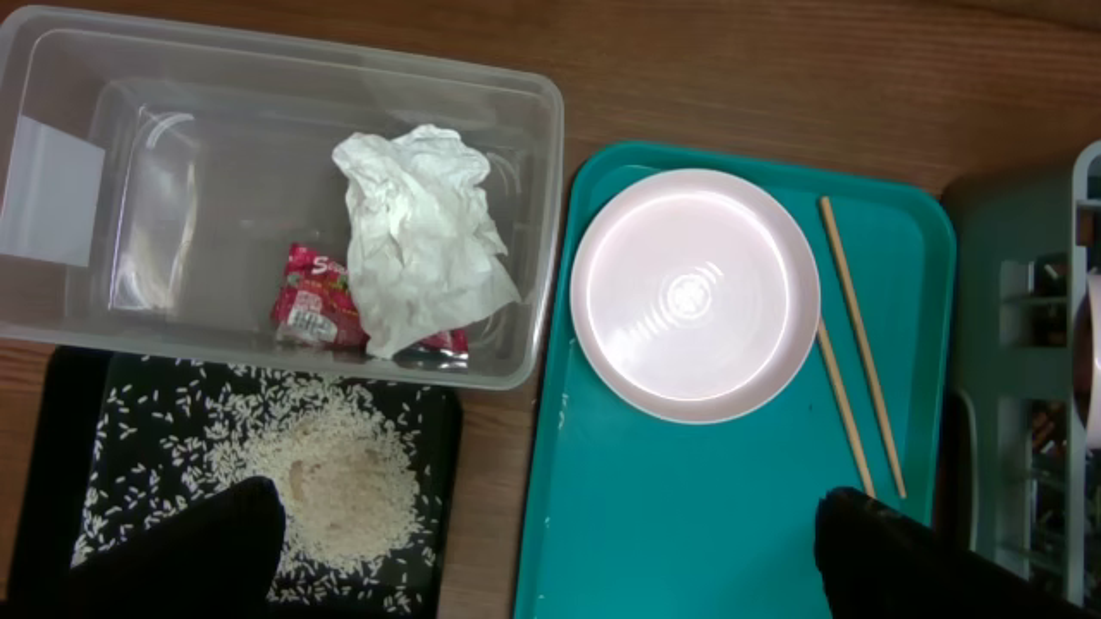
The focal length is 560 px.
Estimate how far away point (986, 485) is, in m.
0.392
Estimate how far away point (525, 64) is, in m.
0.433
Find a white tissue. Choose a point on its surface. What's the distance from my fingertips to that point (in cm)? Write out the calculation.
Where the fingertips would meet: pixel (546, 509), depth ≈ 9.5 cm
White tissue: pixel (430, 282), depth ≈ 37.5 cm
Forward = object depth − fingertip depth = 37.5 − 9.5 = 28.0 cm
Right of the fingertips ≈ -8.1 cm
Down from the fingertips ≈ -5.3 cm
Total distance = √(forward² + right² + down²) = √(28.0² + (-8.1)² + (-5.3)²) = 29.6 cm
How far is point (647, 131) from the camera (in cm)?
43.6
